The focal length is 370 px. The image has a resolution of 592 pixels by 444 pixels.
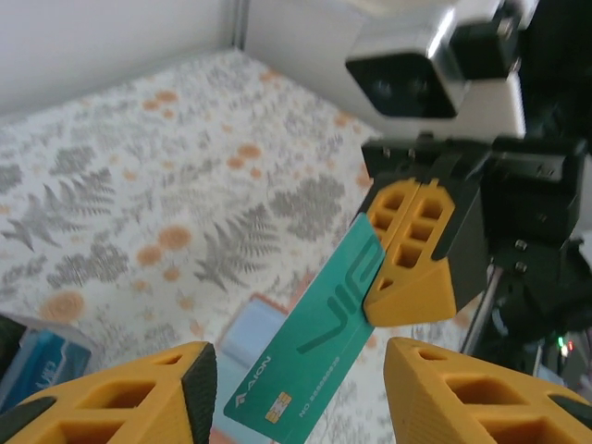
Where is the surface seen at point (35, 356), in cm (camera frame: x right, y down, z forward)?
(-22.0, 11.5, 30.9)

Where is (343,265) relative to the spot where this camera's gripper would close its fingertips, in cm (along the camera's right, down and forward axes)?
(1.8, -1.8, 4.7)

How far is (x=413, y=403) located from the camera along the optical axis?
73mm

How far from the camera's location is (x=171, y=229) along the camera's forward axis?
482mm

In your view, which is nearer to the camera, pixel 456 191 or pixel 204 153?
pixel 456 191

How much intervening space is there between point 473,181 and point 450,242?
0.03 meters

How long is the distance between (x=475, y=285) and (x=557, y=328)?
339mm

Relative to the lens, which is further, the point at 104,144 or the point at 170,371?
the point at 104,144

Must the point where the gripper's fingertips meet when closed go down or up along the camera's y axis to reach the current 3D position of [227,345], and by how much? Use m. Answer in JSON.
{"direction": "down", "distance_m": 0.095}

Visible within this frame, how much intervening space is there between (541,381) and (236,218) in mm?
469

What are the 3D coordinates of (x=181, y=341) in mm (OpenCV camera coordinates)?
(-119, 129, 391)

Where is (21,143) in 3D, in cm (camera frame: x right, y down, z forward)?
(-39.3, -11.4, 52.4)

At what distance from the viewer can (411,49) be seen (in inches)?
5.30

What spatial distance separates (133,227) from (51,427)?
0.45 meters

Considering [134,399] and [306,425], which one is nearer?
[134,399]

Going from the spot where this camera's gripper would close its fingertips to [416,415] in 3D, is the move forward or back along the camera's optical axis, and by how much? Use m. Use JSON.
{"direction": "back", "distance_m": 0.022}

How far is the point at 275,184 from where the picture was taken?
580mm

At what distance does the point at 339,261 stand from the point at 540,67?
0.15 m

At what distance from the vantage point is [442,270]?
0.468 ft

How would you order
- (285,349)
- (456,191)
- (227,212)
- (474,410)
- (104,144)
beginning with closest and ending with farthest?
1. (474,410)
2. (285,349)
3. (456,191)
4. (227,212)
5. (104,144)

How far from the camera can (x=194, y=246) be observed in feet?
1.55

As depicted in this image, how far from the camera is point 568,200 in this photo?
0.507 ft

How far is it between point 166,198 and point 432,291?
0.44 m

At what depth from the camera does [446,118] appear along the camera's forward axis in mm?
161

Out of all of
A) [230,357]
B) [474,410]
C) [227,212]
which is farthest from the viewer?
[227,212]

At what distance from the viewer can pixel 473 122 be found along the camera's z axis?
177mm

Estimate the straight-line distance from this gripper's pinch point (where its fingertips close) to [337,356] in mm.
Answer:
61
